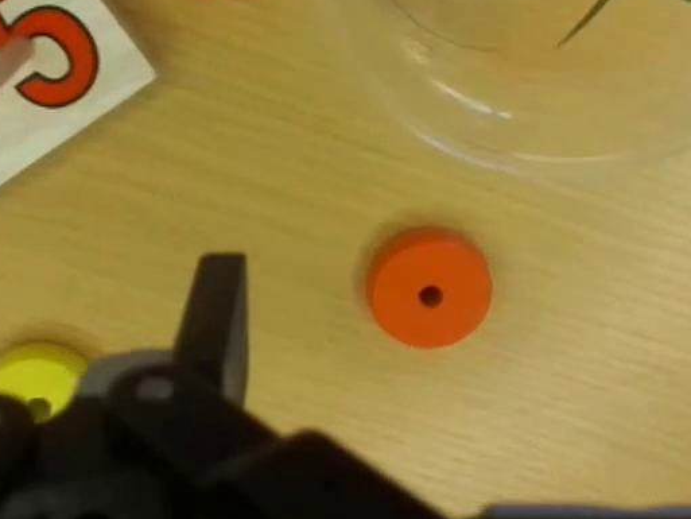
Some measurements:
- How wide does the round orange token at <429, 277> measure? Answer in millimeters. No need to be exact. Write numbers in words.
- Thirty-seven millimetres.
